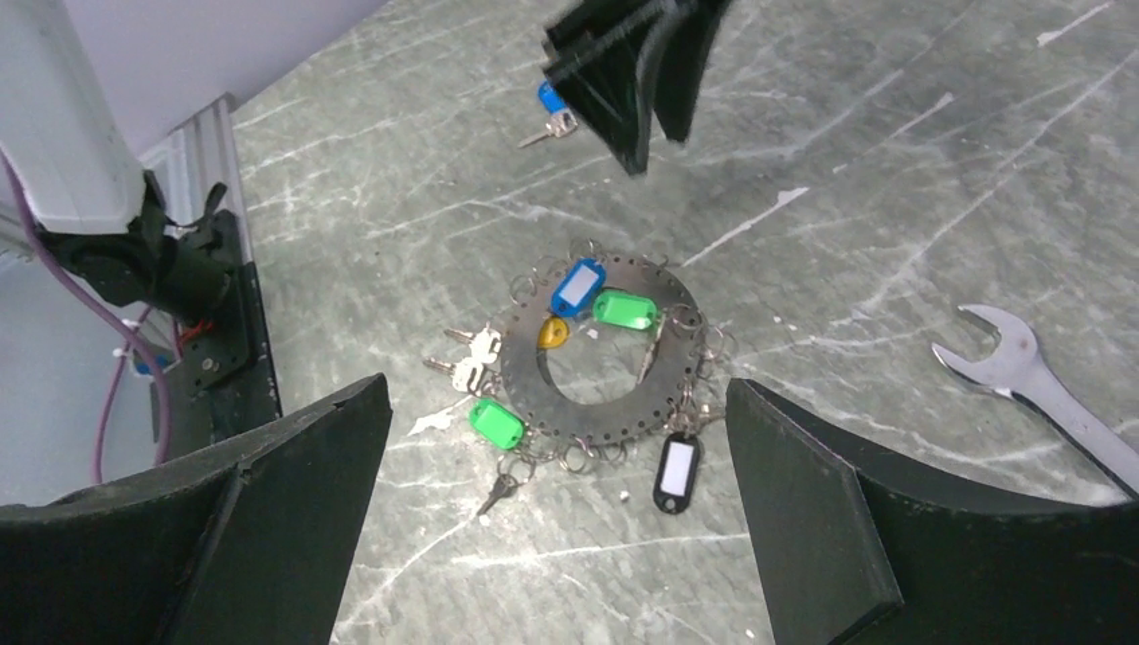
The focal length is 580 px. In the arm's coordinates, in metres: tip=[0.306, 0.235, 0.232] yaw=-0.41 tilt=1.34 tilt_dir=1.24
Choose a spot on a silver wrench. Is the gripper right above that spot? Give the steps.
Silver wrench: at (1014, 375)
Spot straight below the gripper: (695, 513)
Offset right in the image: about 0.175 m
Offset up in the image: about 0.059 m
Image right, in the arm's axes = (cos(yaw), sin(yaw)) = (cos(-0.41), sin(-0.41)) = (0.917, -0.399)
Image up, in the arm's axes = (-sin(yaw), cos(yaw)) = (0.399, 0.917)
Move = offset right * image right + offset up * image up = 0.175 * (0.917, -0.399) + 0.059 * (0.399, 0.917) = (0.184, -0.016) m
Goal = tip + move = (0.306, 0.235) + (0.184, -0.016) = (0.490, 0.219) m
Length of the move = sqrt(0.184^2 + (-0.016)^2) = 0.185 m
Lined up (within 0.02 m)? 0.185 >= 0.02, so no
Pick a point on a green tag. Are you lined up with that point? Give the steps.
Green tag: at (500, 426)
Spot straight below the gripper: (695, 513)
Offset right in the image: about -0.124 m
Offset up in the image: about 0.060 m
Image right, in the arm's axes = (cos(yaw), sin(yaw)) = (cos(-0.41), sin(-0.41)) = (0.917, -0.399)
Image up, in the arm's axes = (-sin(yaw), cos(yaw)) = (0.399, 0.917)
Move = offset right * image right + offset up * image up = -0.124 * (0.917, -0.399) + 0.060 * (0.399, 0.917) = (-0.090, 0.104) m
Goal = tip + move = (0.306, 0.235) + (-0.090, 0.104) = (0.216, 0.339) m
Length of the move = sqrt((-0.090)^2 + 0.104^2) = 0.138 m
Lined up (within 0.02 m)? 0.138 >= 0.02, so no
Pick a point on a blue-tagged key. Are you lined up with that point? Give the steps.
Blue-tagged key: at (583, 281)
Spot straight below the gripper: (695, 513)
Offset right in the image: about -0.061 m
Offset up in the image: about 0.156 m
Image right, in the arm's axes = (cos(yaw), sin(yaw)) = (cos(-0.41), sin(-0.41)) = (0.917, -0.399)
Image up, in the arm's axes = (-sin(yaw), cos(yaw)) = (0.399, 0.917)
Move = offset right * image right + offset up * image up = -0.061 * (0.917, -0.399) + 0.156 * (0.399, 0.917) = (0.006, 0.167) m
Goal = tip + move = (0.306, 0.235) + (0.006, 0.167) = (0.312, 0.402) m
Length of the move = sqrt(0.006^2 + 0.167^2) = 0.167 m
Lined up (within 0.02 m)? 0.167 >= 0.02, so no
